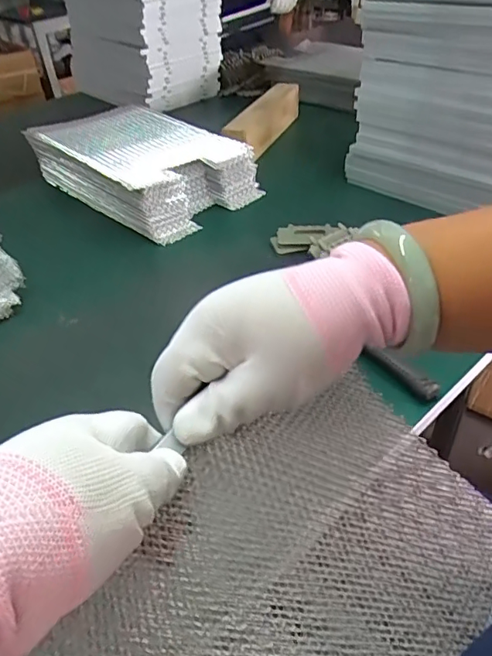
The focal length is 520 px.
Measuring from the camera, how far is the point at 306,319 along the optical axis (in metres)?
0.23

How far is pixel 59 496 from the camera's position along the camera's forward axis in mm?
163

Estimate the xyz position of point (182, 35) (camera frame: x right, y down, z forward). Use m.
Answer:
(-0.140, -0.642, 1.135)

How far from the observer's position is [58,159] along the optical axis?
31.69 inches

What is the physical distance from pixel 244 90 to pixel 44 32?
1.55m

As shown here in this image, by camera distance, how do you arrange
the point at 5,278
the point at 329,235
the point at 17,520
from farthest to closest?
the point at 329,235 → the point at 5,278 → the point at 17,520

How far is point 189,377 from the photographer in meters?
0.25

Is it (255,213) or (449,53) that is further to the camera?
(255,213)

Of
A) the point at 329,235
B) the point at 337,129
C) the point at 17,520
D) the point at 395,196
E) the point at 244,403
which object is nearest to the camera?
the point at 17,520

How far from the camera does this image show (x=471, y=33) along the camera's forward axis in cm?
60.5

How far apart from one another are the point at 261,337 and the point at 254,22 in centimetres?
227.5

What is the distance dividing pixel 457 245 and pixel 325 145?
812mm

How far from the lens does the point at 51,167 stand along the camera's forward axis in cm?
84.5

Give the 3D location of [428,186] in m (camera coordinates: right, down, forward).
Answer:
(0.262, -0.203, 0.740)

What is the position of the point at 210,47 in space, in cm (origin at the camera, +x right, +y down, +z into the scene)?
(-7.7, -61.7, 113.5)

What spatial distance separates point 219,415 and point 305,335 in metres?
0.06

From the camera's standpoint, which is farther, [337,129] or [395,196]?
[337,129]

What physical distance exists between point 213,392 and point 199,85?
113.9 centimetres

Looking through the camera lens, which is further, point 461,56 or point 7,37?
point 7,37

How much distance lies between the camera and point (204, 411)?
0.24m

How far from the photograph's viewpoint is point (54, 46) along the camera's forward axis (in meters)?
2.35

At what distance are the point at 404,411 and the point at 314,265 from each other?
0.871 ft

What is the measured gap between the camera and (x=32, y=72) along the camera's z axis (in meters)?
2.11
